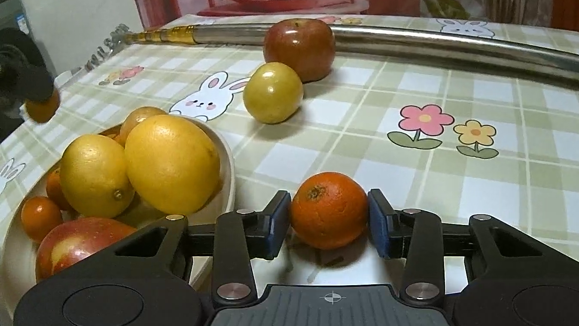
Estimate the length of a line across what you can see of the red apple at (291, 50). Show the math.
True size: about 6.5 cm
Edge pixels: (263, 50), (334, 50)
Size in the image = 334 - 263 = 71 px
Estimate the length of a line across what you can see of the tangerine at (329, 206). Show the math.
True size: about 3.5 cm
Edge pixels: (329, 172), (329, 249)
Size in the image = 249 - 172 = 77 px
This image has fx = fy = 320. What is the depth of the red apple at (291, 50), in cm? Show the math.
Depth = focal length * true size / size in the image = 320 * 6.5 / 71 = 29.3 cm
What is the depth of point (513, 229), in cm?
8.1
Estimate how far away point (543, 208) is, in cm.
15.0
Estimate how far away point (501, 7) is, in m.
0.553
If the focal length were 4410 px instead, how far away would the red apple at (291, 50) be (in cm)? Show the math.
Depth = focal length * true size / size in the image = 4410 * 6.5 / 71 = 403.7 cm
